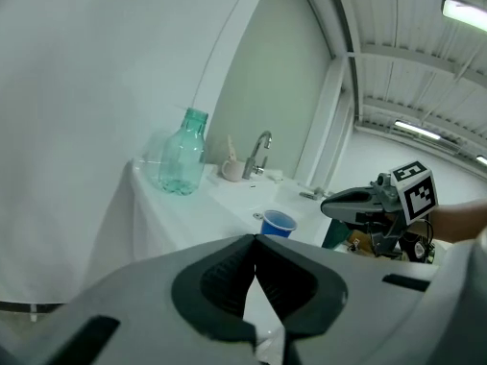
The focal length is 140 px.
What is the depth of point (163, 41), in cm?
32.0
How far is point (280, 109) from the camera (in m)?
1.107
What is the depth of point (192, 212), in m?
0.326
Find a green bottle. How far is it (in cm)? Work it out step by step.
Pixel: (182, 158)
Edges: (164, 147), (204, 155)
Size in the image = √((204 - 164)² + (155 - 147)²) = 41 px
Actual size ≈ 11.2 cm
Depth = focal length × actual size / size in the image = 140 × 11.2 / 41 = 38.2 cm
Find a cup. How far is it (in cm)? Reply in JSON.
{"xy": [231, 169], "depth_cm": 60.7}
